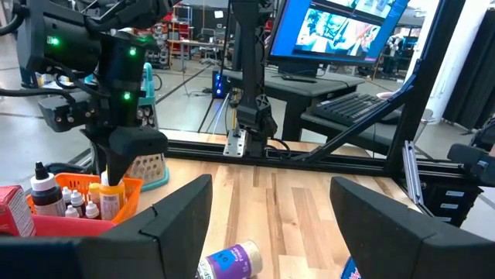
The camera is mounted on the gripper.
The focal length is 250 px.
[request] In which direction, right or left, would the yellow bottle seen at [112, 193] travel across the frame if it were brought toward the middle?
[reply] right
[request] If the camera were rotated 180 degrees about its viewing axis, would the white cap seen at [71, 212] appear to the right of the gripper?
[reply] yes
